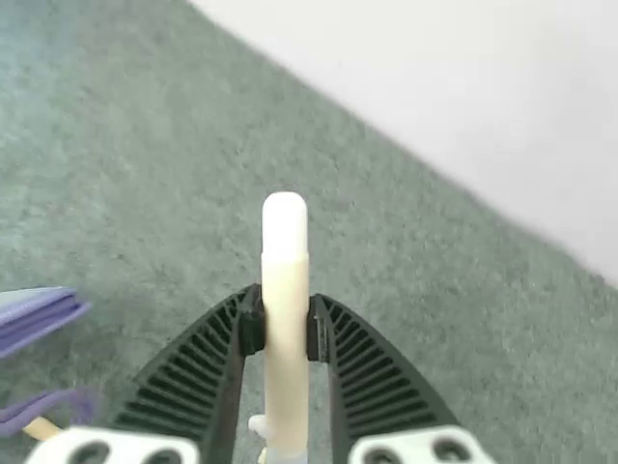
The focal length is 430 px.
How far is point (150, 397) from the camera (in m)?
0.085
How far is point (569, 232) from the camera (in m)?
0.389
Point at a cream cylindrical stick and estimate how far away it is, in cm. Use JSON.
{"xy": [284, 212], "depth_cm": 11.1}
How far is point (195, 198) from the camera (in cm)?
33.8
